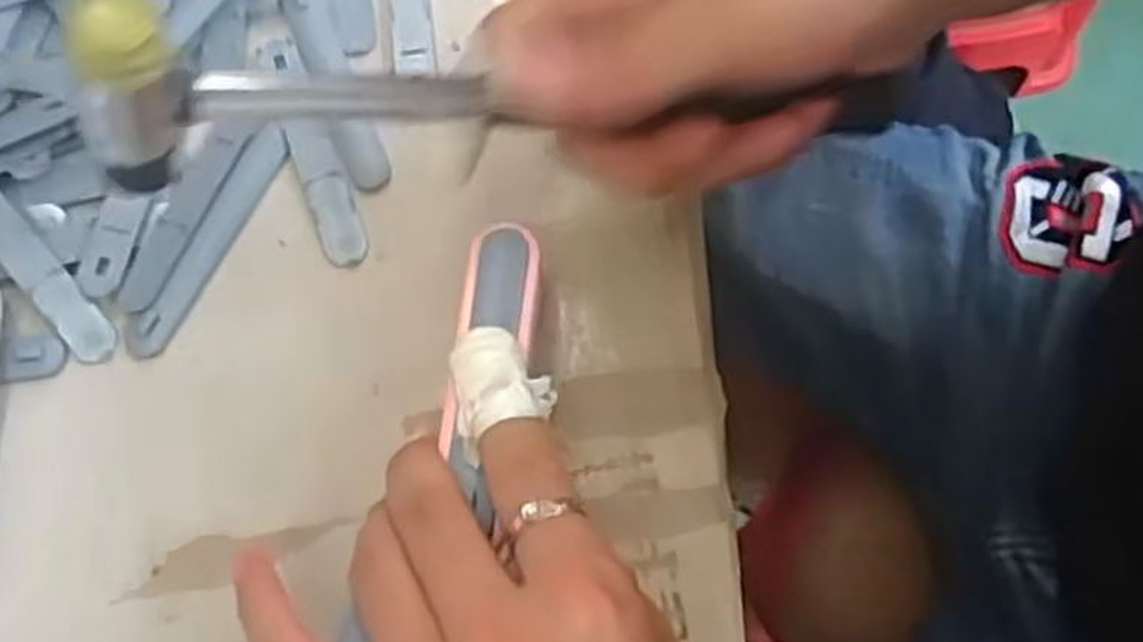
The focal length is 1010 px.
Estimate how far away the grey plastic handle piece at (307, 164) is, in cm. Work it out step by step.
Opposite edges: (272, 36), (354, 268)
Real span ≈ 9.1 cm
Span in the image = √((354 − 272)² + (268 − 36)²) = 246 px
Depth = focal length × real span / span in the image = 1010 × 9.1 / 246 = 37.4 cm
